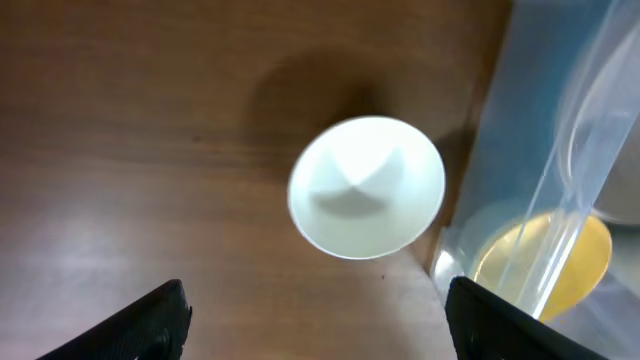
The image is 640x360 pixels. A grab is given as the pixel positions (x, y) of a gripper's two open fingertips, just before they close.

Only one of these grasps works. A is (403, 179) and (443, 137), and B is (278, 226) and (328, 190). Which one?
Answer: B

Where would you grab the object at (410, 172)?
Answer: [[283, 234], [329, 195]]

